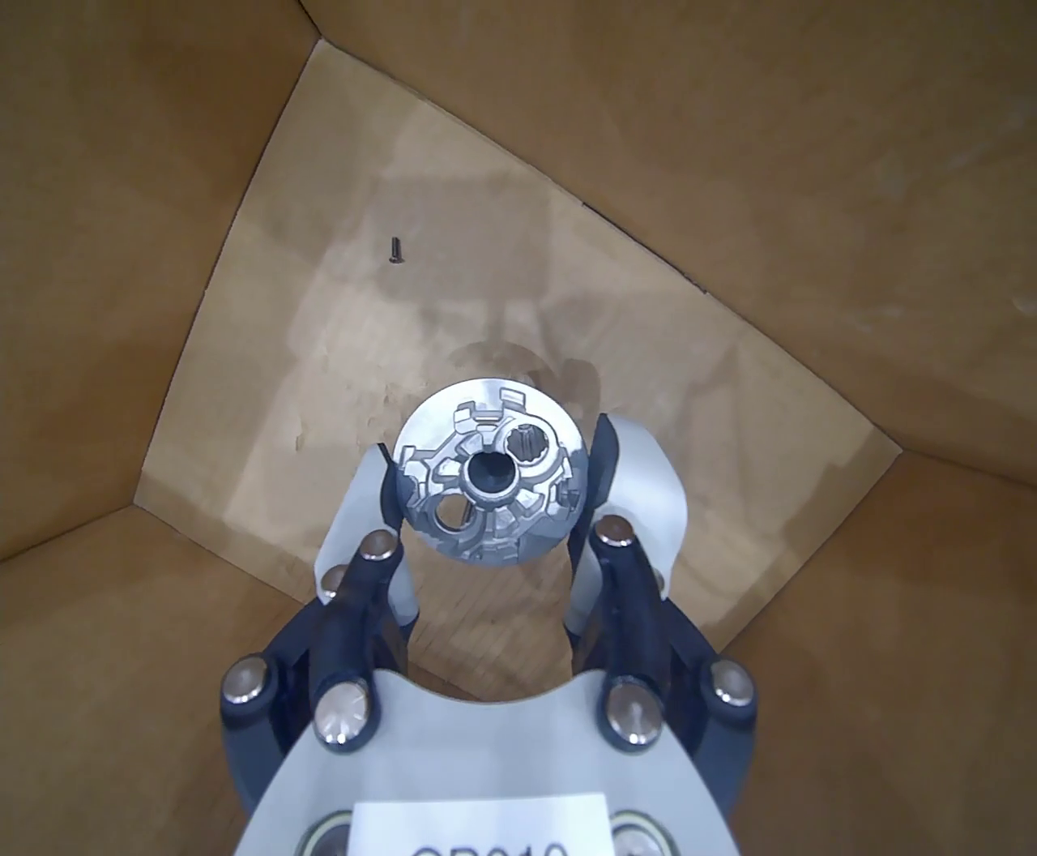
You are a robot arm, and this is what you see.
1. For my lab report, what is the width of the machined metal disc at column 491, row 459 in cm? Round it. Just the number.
5
